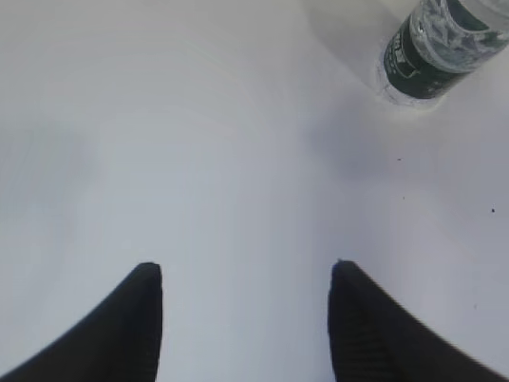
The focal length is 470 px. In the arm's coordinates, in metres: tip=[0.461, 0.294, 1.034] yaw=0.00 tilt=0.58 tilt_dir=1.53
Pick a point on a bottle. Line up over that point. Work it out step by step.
Bottle: pixel (475, 9)
Spot straight below the gripper: (232, 281)
Gap right in the picture ≈ 0.133 m
Gap up in the picture ≈ 0.154 m
Picture right, in the arm's axes = (cos(yaw), sin(yaw)) = (cos(0.00), sin(0.00)) = (1.000, 0.000)
Picture up, in the arm's axes = (-sin(yaw), cos(yaw)) = (0.000, 1.000)
Move = gap right × picture right + gap up × picture up = 0.133 × (1.000, 0.000) + 0.154 × (0.000, 1.000) = (0.133, 0.154) m
Target = tip + move = (0.461, 0.294) + (0.133, 0.154) = (0.594, 0.448) m
Length of the move = √(0.133² + 0.154²) = 0.203 m
Lined up to begin with (within 0.02 m)? 0.203 ≥ 0.02, so no
